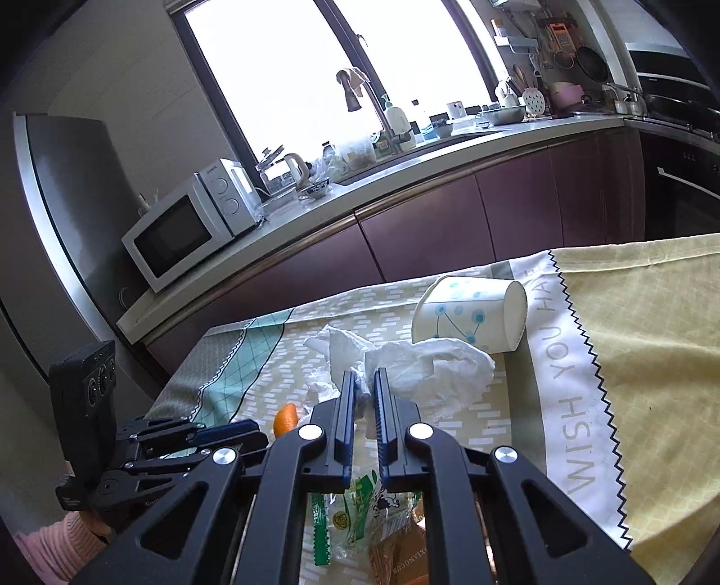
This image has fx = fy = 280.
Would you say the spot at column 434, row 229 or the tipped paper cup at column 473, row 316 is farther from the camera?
spot at column 434, row 229
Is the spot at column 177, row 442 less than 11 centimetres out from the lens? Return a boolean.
False
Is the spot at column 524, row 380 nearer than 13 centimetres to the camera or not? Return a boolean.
False
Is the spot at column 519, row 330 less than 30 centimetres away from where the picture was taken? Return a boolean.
True
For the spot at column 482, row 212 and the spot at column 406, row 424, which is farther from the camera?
spot at column 482, row 212
